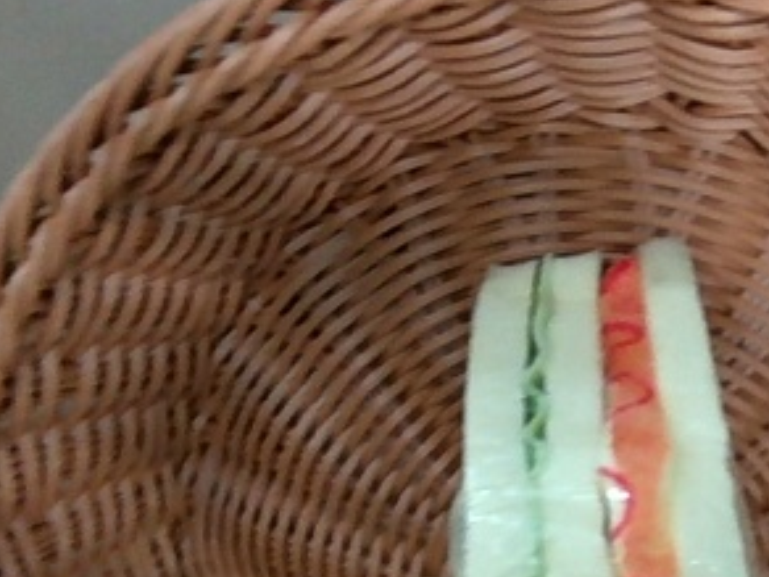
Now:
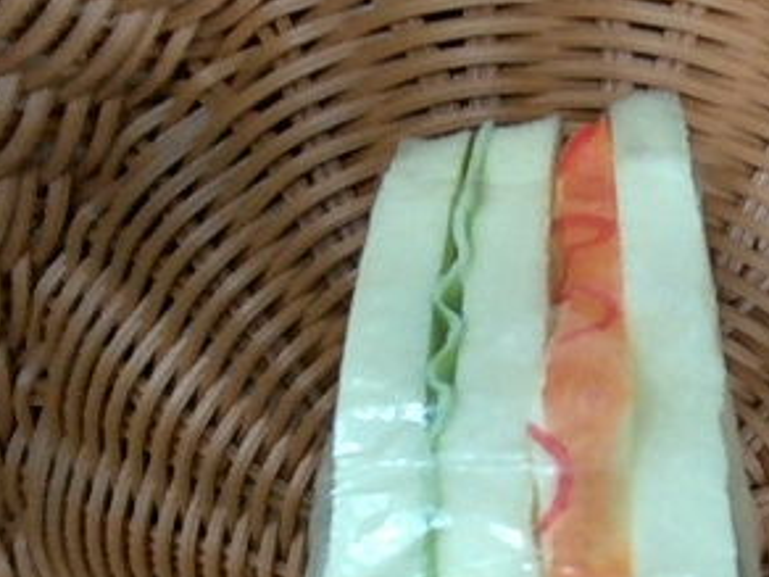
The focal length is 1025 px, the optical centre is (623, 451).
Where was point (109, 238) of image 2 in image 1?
[270, 323]
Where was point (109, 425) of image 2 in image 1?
[263, 459]
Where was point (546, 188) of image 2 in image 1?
[595, 303]
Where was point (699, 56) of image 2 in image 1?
[703, 210]
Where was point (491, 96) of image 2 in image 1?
[552, 233]
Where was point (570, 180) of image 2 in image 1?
[612, 298]
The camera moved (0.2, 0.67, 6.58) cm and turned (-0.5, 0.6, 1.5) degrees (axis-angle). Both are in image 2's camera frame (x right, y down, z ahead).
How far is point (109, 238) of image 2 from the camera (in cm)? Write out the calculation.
In image 1: (270, 323)
Lens distortion: small
With the camera's turn undone = (270, 323) rotated by (0.5, -0.6, -1.5) degrees = (254, 323)
Parallax in x = 254 - 109 = 145 px
Pixels from centre = 254 - 623 = -369 px
Depth = (focal length * move right - pixels from centre * move ahead) / parallax = (1025 * 0.2 - (-369) * 6.58) / 145 = (205 - (-2428.02)) / 145 = 2633.02 / 145 = 18.2 cm
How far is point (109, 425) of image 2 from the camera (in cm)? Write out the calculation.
In image 1: (263, 459)
Lens distortion: small
With the camera's turn undone = (263, 459) rotated by (0.5, -0.6, -1.5) degrees = (251, 460)
Parallax in x = 251 - 109 = 142 px
Pixels from centre = 251 - 623 = -372 px
Depth = (focal length * move right - pixels from centre * move ahead) / parallax = (1025 * 0.2 - (-372) * 6.58) / 142 = (205 - (-2447.76)) / 142 = 2652.76 / 142 = 18.7 cm
